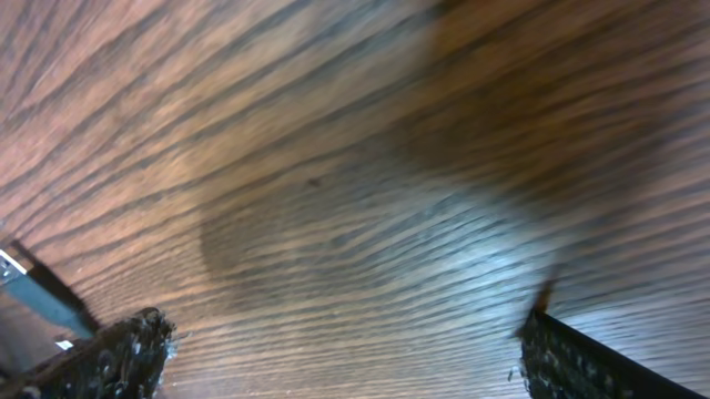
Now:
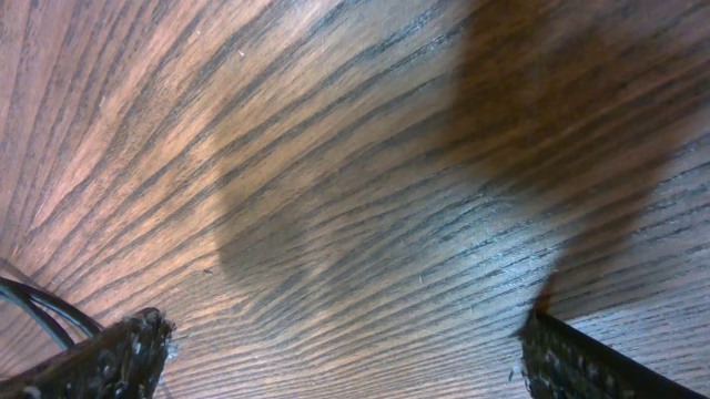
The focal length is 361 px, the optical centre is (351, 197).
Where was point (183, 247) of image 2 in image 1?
[286, 143]
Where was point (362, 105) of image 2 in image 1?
out of view
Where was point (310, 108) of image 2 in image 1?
out of view
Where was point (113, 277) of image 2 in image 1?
[144, 192]
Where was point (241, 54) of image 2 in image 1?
out of view
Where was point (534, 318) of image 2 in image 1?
on the gripper
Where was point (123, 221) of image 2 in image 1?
[193, 96]
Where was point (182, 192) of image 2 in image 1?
[323, 44]
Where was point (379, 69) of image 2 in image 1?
out of view
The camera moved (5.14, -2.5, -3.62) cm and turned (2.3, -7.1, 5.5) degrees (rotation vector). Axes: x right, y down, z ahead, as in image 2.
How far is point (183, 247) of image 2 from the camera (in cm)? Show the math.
Match in image 1: (286, 143)
Lens distortion: small
With the camera's turn undone = (286, 143) rotated by (-2.3, 7.1, -5.5) degrees = (327, 163)
Parallax in x = 327 - 183 = 144 px
Pixels from centre = 327 - 351 = -24 px
Depth = (focal length · move right - pixels from centre · move ahead) / parallax = (361 · 5.14 - (-24) · (-3.62)) / 144 = (1855.54 - 86.88) / 144 = 1768.66 / 144 = 12.3 cm
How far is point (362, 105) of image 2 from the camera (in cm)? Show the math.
Match in image 1: out of view, so can't triangulate
Depth ≈ 7.7 cm
